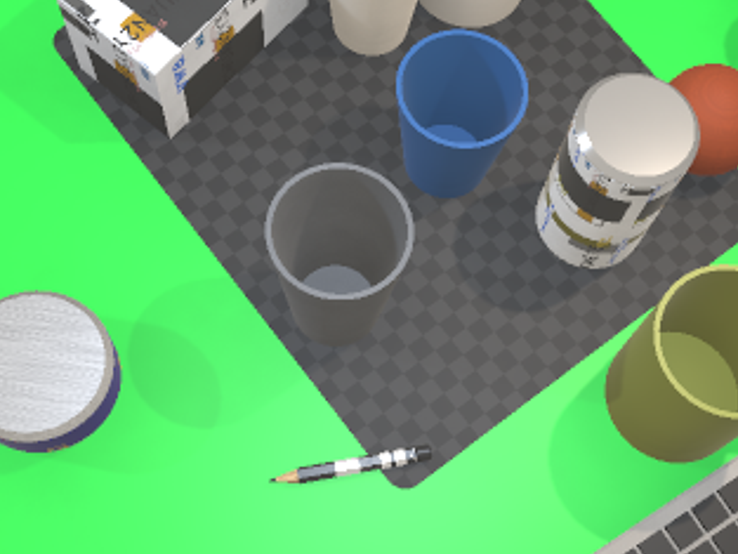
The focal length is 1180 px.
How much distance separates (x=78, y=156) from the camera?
72.5 centimetres

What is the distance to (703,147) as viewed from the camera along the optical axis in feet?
2.27

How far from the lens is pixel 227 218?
2.344 feet

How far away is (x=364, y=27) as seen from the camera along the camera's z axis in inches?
28.50

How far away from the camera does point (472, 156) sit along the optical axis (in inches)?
25.81

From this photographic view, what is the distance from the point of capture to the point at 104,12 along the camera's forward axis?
0.67m

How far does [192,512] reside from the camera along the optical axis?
650mm

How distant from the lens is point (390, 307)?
699 millimetres
